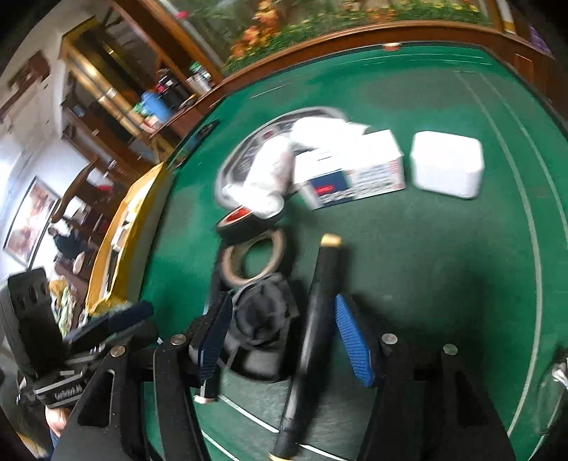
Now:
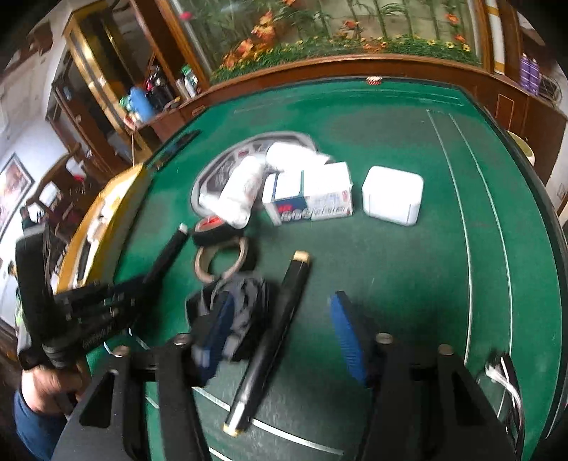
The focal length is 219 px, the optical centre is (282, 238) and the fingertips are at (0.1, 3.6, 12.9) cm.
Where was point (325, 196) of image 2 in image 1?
[369, 169]
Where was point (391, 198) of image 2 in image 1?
[447, 166]
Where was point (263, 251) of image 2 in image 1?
[302, 243]
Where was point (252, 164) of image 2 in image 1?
[278, 144]
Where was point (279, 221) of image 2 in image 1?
[318, 203]
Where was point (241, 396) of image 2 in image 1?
[286, 420]
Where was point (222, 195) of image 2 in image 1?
[246, 182]
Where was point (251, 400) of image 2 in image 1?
[297, 424]
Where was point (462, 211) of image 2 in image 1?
[519, 178]
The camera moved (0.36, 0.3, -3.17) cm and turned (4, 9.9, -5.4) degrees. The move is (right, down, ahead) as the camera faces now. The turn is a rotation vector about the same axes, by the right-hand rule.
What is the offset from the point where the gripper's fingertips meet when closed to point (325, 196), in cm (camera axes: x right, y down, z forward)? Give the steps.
Same point in image 1: (369, 169)
Lens distortion: small
Without the rotation = (369, 169) rotated by (-4, -9.9, 5.4) degrees = (331, 195)
Shift in x = 331 - 325 = 6 px, too small to triangulate
Estimated depth ~ 17.3 cm
Right of the camera = (x - centre x) * depth / focal length = (325 - 282) * 17.3 / 219 = 3.4 cm
Down from the camera = (y - centre y) * depth / focal length = (196 - 238) * 17.3 / 219 = -3.3 cm
From the fingertips = (right, down, depth) - fingertips = (3.4, -3.3, 17.3) - (0.1, 3.6, 12.9) = (3.3, -6.9, 4.4) cm
Between the fingers? no
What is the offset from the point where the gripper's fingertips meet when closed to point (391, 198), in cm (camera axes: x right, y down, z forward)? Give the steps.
Same point in image 1: (447, 166)
Lens distortion: too large to triangulate
Estimated depth ~ 14.8 cm
Right of the camera ~ 8.1 cm
Down from the camera ~ -3.0 cm
From the fingertips = (right, down, depth) - fingertips = (8.1, -3.0, 14.8) - (0.1, 3.6, 12.9) = (8.0, -6.6, 1.9) cm
Between the fingers? no
